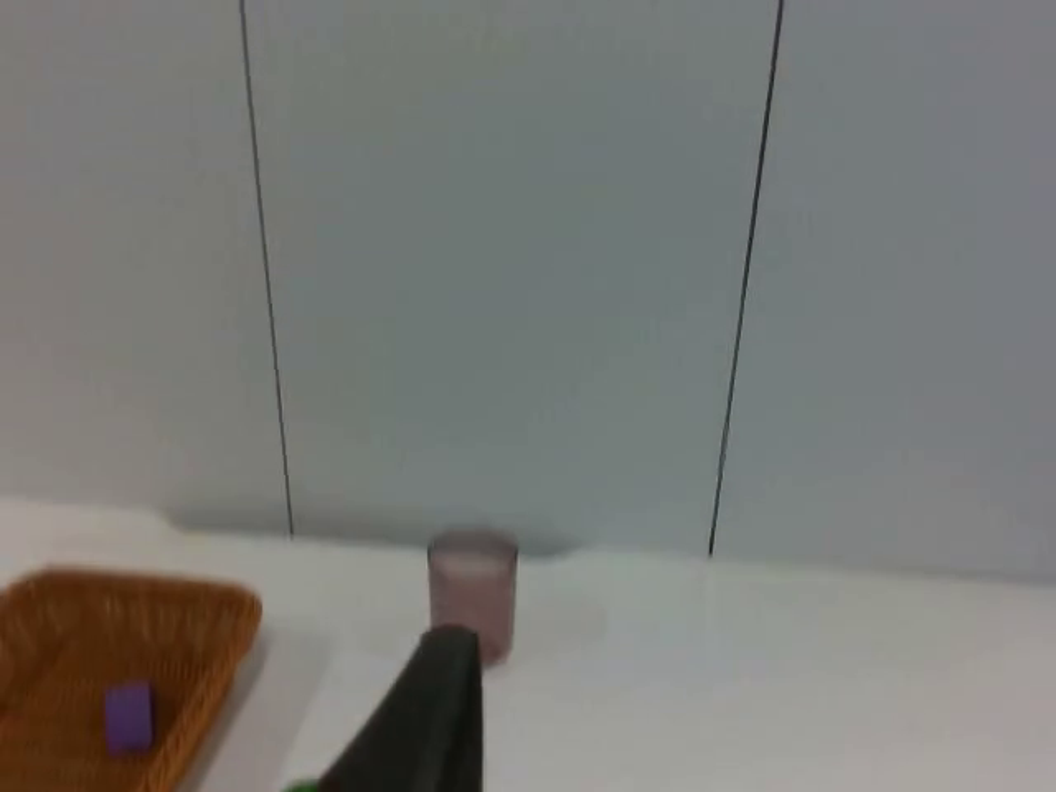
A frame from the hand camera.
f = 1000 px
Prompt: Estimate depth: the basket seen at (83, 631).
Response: roughly 77.5cm

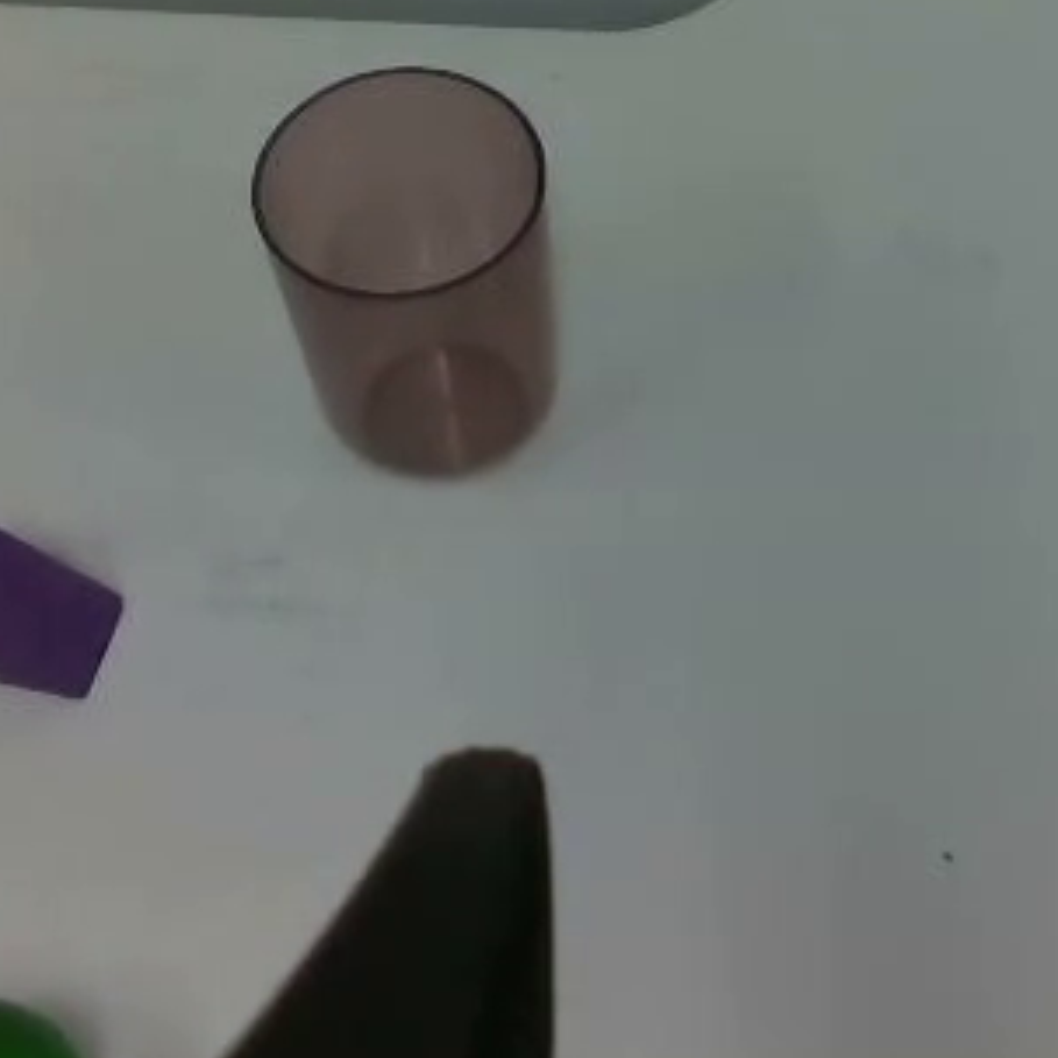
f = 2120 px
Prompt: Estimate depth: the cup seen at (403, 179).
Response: roughly 54.1cm

